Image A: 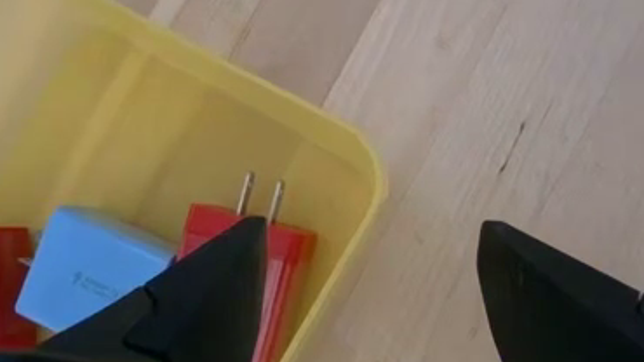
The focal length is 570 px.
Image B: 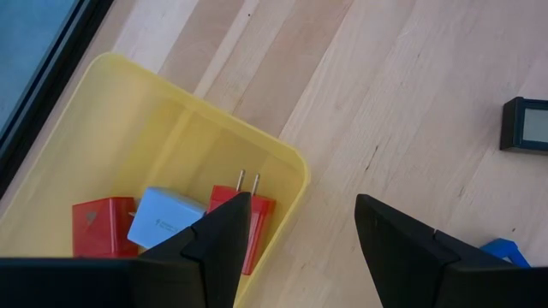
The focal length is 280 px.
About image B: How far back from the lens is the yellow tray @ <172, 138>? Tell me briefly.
Maybe 25.5 centimetres.
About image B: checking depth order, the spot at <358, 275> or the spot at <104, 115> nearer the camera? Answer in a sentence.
It's the spot at <358, 275>.
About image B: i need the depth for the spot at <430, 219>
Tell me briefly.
19.7 centimetres.
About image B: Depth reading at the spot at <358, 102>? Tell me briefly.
Maybe 22.1 centimetres.
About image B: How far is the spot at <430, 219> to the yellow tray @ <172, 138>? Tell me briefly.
About 22.3 centimetres.
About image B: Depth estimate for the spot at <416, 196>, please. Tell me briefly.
Somewhere near 20.1 centimetres.
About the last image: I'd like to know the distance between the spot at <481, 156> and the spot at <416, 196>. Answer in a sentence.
They're about 5.3 centimetres apart.
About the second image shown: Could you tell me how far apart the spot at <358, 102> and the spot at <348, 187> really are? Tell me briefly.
Estimated: 6.9 centimetres.
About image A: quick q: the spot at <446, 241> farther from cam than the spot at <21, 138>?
No.
